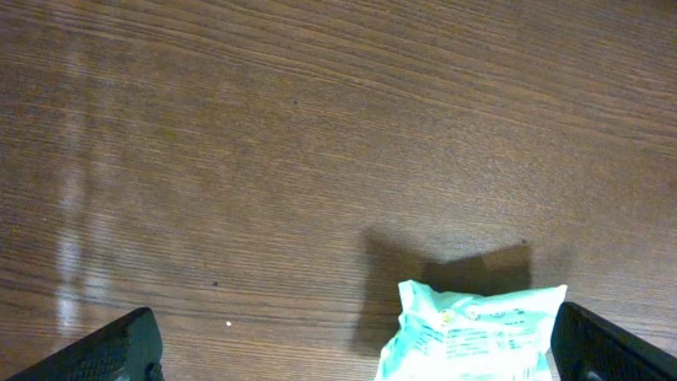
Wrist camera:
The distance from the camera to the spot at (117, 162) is 9.6 inches.
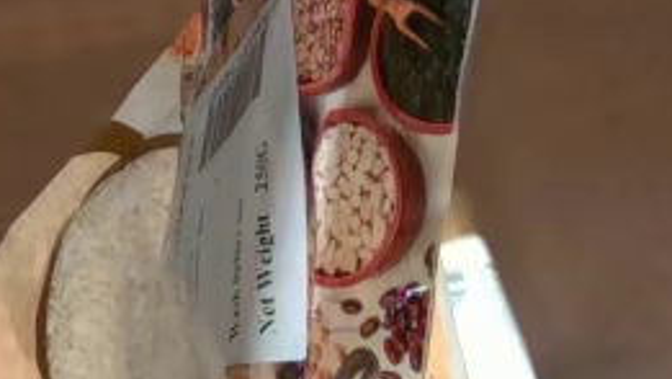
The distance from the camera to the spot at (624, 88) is 20.4 inches.
